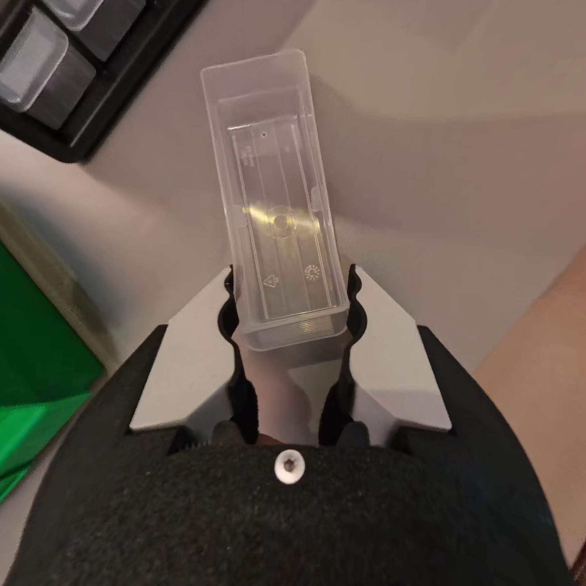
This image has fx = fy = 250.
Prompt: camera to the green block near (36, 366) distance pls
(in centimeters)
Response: approximately 14.4 cm

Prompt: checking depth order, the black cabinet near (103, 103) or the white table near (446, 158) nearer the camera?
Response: the white table

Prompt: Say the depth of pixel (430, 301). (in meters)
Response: approximately 0.152 m

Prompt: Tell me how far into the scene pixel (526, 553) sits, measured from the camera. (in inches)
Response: approximately 1.6 in

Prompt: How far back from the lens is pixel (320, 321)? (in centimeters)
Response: approximately 15.5 cm

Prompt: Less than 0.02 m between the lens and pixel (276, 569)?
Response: no

